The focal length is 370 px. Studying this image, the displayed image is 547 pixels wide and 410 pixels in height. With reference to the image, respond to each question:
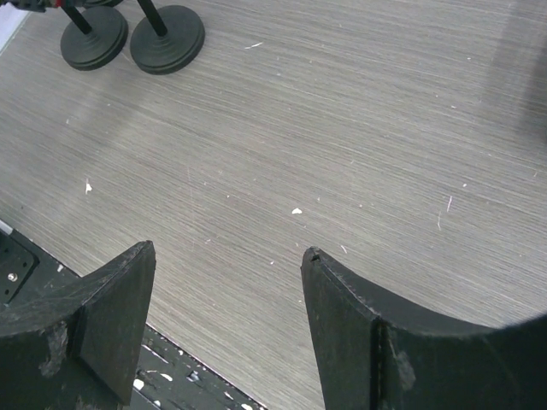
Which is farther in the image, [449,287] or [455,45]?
[455,45]

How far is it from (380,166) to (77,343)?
380 mm

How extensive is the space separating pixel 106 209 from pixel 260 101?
0.240m

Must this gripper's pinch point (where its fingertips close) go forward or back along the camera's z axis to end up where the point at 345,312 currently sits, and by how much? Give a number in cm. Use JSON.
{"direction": "back", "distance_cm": 5.2}

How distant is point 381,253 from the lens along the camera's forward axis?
0.385 meters

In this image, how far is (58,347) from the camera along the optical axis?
0.066m

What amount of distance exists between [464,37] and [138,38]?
1.379ft

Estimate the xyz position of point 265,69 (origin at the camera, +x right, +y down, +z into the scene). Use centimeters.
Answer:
(-1.2, -17.5, 48.0)

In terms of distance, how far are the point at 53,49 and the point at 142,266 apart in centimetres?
60.1

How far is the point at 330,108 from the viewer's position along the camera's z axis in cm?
44.6

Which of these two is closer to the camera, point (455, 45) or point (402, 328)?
point (402, 328)

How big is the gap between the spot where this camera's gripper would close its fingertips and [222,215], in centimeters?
28.1

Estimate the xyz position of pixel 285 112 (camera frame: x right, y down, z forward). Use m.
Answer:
(0.014, -0.112, 0.454)

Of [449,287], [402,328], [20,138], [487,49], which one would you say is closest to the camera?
[402,328]

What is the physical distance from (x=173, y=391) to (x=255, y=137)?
0.980ft

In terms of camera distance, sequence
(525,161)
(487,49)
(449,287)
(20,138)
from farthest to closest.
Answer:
(20,138) → (487,49) → (525,161) → (449,287)

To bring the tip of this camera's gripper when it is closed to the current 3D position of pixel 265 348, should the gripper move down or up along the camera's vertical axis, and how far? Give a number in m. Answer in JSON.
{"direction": "down", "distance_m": 0.126}

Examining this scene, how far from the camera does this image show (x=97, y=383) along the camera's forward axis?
0.086m

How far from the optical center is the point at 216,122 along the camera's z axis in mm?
466

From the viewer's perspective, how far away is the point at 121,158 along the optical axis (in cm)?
47.4

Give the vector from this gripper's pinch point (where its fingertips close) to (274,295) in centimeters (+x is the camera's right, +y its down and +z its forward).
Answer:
(2.0, 7.5, 24.1)

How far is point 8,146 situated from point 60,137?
95 millimetres

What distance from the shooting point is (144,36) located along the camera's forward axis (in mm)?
513

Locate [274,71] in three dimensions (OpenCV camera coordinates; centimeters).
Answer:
(0.1, -17.0, 47.6)

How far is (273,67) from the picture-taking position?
1.571ft

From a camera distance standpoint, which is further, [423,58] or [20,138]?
[20,138]

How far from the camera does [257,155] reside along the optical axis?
442 millimetres
